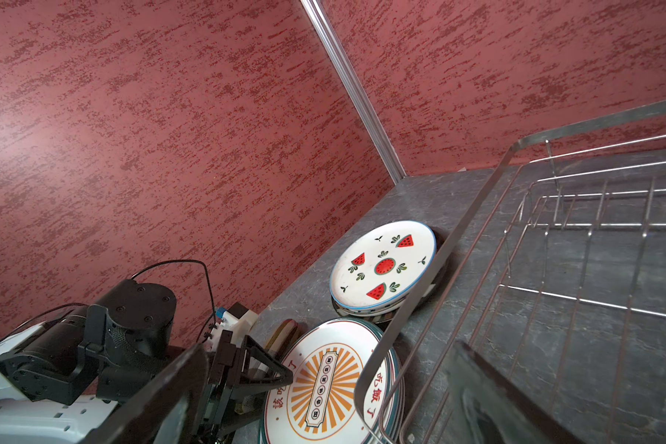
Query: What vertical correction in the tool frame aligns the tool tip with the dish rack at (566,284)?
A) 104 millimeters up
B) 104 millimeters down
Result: B
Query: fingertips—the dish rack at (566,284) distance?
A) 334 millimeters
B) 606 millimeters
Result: A
